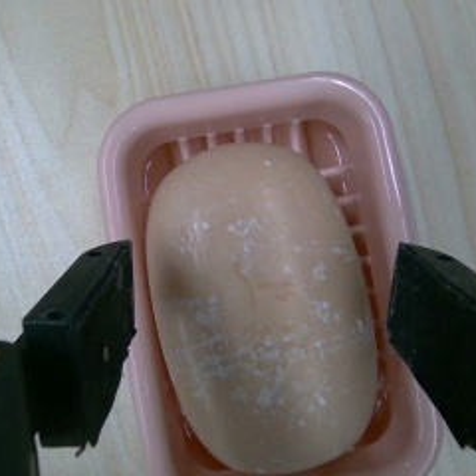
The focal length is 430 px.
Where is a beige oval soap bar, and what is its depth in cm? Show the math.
Position in the image: (262, 312)
Opposite edges: (159, 329), (363, 286)
Apparent span = sqrt((363 - 159)^2 + (329 - 286)^2) = 208 px
True span: about 5.6 cm
Depth = focal length * true span / apparent span = 430 * 5.6 / 208 = 11.6 cm
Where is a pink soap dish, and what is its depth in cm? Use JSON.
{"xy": [314, 114], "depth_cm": 12.6}
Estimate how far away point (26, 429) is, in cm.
5.1
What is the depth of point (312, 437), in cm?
11.2
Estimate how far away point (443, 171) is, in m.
0.16
